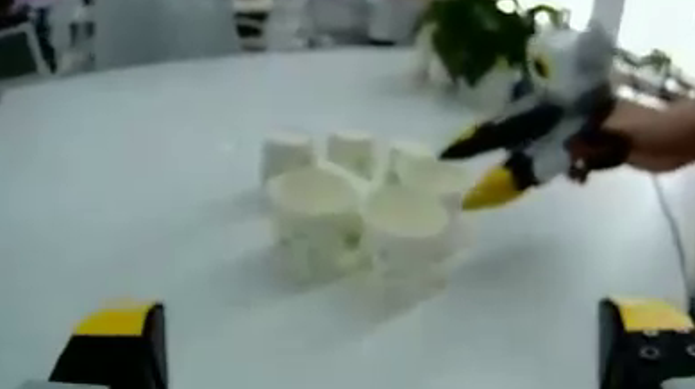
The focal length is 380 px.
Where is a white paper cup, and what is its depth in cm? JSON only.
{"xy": [317, 204], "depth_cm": 29.5}
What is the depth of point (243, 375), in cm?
22.1
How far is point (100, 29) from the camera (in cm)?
80.5
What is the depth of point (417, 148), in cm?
41.4
